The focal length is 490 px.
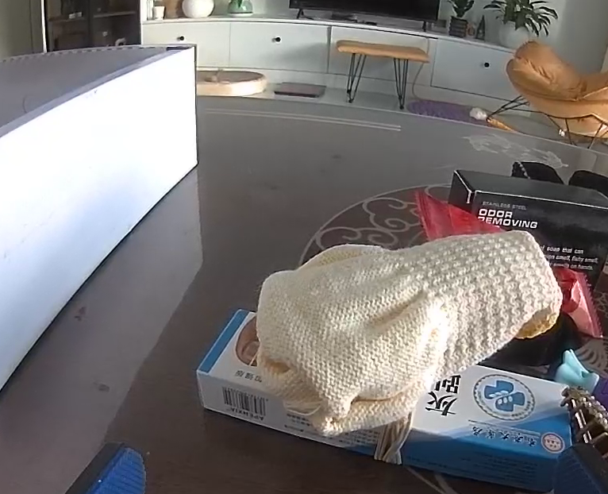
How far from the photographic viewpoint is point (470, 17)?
108.32 inches

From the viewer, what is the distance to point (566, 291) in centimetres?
24.6

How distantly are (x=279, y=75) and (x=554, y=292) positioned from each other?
10.114 ft

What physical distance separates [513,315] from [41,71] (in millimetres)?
434

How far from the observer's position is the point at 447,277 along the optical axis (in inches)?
6.31

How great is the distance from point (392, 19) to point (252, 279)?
2.992 m

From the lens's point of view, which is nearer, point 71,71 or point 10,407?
point 10,407

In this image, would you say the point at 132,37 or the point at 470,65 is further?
the point at 132,37

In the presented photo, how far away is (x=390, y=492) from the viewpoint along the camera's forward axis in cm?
16.8

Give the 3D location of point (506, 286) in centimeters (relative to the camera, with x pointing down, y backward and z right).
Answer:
(1.2, -16.2, 6.9)

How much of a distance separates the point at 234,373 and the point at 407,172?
11.88 inches

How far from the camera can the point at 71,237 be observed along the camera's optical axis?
0.832 feet

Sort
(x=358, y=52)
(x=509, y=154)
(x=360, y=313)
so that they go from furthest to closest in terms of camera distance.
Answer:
(x=358, y=52) → (x=509, y=154) → (x=360, y=313)

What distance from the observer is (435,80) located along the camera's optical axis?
9.177ft

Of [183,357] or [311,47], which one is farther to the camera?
[311,47]

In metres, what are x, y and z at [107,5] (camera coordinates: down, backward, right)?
(-1.856, -3.243, -1.488)

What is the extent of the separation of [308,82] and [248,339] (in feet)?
9.841

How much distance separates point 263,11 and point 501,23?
1518mm

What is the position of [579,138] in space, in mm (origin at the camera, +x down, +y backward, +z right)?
(-489, -1825, 1128)

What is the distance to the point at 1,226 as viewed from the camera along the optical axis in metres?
0.195

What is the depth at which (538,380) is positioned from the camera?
0.610ft

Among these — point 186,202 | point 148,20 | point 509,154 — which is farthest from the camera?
point 148,20

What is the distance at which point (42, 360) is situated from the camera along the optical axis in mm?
221
